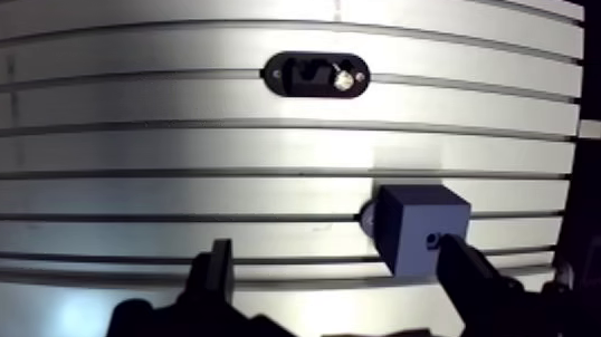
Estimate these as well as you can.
Give me the range from the camera to the small black holder at pixel (314, 73). In cm, please. Tell me briefly.
Answer:
The z-distance from the camera to the small black holder at pixel (314, 73) is 39.1 centimeters.
I'd like the real length of the small black holder at pixel (314, 73), please. In cm, please. Tell me briefly.
Answer:
The longest visible dimension of the small black holder at pixel (314, 73) is 10.8 centimeters.
